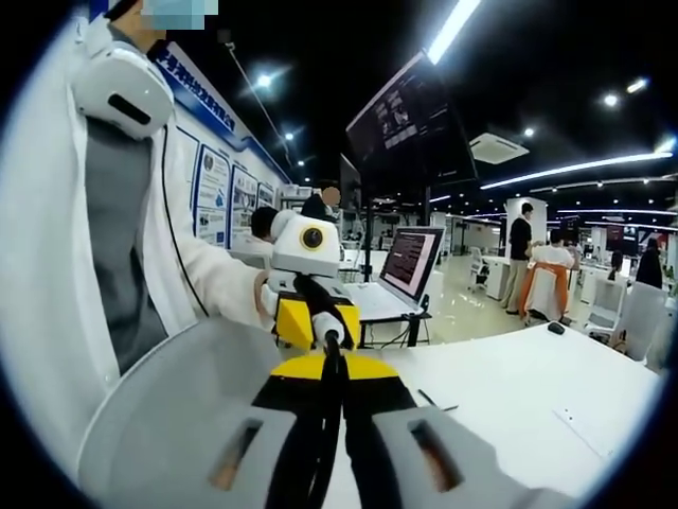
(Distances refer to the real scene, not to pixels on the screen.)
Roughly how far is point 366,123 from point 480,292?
4.306 metres

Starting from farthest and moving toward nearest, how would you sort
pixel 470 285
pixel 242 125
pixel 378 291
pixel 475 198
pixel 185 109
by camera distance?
1. pixel 475 198
2. pixel 470 285
3. pixel 242 125
4. pixel 185 109
5. pixel 378 291

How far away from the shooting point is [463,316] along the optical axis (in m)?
2.685

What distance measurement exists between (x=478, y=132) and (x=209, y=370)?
127.52 inches

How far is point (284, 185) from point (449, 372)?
491.4 centimetres

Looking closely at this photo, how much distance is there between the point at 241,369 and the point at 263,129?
3602 millimetres

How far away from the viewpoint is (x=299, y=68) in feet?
5.772

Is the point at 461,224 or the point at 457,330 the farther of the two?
the point at 461,224

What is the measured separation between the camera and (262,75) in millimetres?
1816

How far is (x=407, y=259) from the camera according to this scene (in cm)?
72.4

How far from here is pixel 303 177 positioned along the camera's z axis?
16.285 feet

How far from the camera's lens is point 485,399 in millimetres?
355

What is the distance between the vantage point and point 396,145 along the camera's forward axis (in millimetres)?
628

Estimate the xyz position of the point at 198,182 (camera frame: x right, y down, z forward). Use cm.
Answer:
(-134.7, -69.5, 177.3)

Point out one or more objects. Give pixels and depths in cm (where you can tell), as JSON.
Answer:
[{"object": "gland", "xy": [329, 337], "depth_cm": 13.3}, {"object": "cable", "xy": [323, 425]}]

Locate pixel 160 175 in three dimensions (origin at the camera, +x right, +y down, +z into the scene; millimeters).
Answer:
(-261, -117, 235)

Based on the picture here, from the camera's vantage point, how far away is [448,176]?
1.591ft
